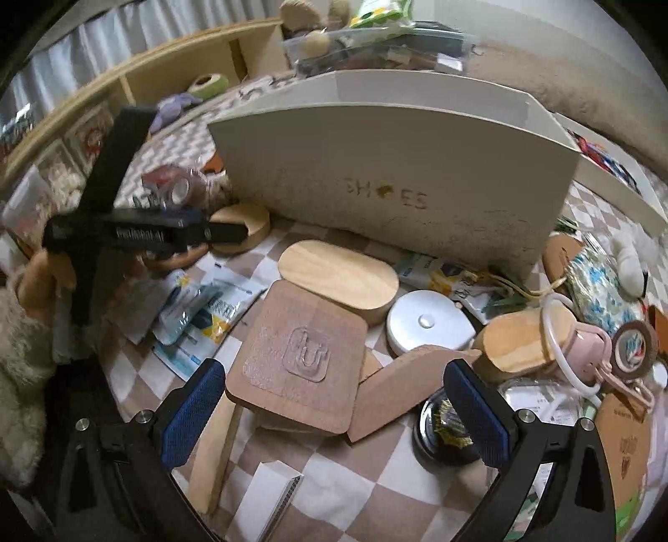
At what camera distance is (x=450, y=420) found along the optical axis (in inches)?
4.49

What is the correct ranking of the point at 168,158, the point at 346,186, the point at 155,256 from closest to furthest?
1. the point at 346,186
2. the point at 155,256
3. the point at 168,158

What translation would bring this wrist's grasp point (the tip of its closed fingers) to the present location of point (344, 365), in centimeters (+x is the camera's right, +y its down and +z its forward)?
(0.3, 0.5, 0.2)

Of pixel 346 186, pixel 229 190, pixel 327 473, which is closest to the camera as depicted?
pixel 327 473

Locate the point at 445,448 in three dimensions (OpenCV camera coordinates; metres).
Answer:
(0.057, 0.085, 0.107)

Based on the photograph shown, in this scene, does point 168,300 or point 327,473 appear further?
point 168,300

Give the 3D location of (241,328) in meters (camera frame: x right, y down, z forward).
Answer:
(-0.072, 0.032, 0.183)

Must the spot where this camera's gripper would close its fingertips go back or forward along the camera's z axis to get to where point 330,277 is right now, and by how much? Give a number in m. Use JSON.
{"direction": "forward", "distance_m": 0.047}

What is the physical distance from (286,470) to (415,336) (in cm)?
11.1

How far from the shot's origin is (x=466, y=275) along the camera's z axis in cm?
16.7

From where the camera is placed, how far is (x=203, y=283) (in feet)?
0.703

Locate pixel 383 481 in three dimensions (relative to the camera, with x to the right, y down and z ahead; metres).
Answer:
(0.026, 0.107, 0.110)

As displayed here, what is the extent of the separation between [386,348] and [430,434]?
0.219 ft

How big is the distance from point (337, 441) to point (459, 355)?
0.085 meters

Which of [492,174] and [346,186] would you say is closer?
[492,174]

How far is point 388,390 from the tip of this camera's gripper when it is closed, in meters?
0.036

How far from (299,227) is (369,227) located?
0.244 ft

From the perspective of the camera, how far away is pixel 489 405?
0.235ft

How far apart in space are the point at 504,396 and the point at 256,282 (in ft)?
0.664

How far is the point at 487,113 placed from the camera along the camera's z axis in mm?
255

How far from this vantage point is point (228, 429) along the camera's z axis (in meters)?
0.133

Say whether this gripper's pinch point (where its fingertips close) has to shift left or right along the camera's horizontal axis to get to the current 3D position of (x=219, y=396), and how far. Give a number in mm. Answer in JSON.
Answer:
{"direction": "left", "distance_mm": 55}

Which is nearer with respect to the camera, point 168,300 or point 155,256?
point 168,300

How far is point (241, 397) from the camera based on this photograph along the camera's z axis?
0.102 metres

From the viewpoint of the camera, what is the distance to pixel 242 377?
0.353ft

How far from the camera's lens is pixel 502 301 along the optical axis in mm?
150
